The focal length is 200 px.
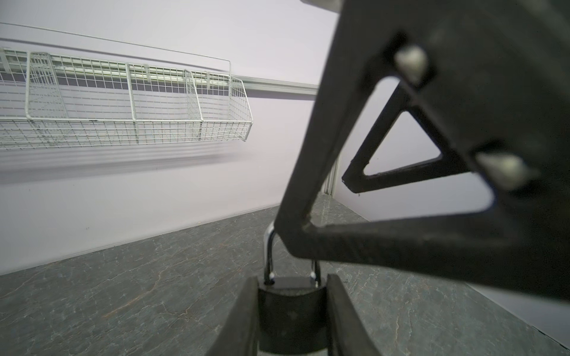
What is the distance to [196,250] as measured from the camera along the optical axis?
50.6 centimetres

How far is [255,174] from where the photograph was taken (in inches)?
27.44

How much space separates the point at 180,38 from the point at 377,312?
0.69 meters

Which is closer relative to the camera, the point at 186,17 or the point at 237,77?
the point at 186,17

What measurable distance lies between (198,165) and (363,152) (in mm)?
548

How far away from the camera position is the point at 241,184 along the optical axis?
67.9 centimetres

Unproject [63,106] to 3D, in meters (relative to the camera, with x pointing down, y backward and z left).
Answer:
(-0.124, -0.386, 0.436)

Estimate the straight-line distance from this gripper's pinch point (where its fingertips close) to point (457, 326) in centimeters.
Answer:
48.7

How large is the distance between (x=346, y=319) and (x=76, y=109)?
1.912 feet

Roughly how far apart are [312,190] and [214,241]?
0.55 metres

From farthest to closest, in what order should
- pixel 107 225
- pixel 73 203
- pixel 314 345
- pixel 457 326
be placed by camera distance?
1. pixel 107 225
2. pixel 73 203
3. pixel 457 326
4. pixel 314 345

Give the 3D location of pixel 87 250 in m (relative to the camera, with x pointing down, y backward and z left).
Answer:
(0.168, -0.476, 0.481)

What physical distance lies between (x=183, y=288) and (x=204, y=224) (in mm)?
211

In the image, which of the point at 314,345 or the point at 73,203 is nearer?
the point at 314,345

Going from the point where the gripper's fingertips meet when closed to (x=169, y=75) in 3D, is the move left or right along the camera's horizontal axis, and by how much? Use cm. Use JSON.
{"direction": "left", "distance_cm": 27.2}

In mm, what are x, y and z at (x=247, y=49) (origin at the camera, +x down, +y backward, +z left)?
(-318, -540, 112)

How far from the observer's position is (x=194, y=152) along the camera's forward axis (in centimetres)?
57.1

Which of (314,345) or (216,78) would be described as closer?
(314,345)

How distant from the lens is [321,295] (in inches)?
3.41

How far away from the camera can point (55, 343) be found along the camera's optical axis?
1.011 ft

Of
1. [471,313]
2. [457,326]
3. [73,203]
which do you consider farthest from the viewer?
[73,203]

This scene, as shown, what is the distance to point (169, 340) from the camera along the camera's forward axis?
324 mm

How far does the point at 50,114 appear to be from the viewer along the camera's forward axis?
1.228 feet

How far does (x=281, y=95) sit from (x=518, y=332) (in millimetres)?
757

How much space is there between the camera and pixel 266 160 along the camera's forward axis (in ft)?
2.31

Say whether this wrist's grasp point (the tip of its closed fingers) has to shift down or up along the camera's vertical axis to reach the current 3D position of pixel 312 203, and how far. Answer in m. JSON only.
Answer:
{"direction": "up", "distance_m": 0.043}

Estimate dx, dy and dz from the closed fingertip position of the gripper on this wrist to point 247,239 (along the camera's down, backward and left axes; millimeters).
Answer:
(116, -464, 113)
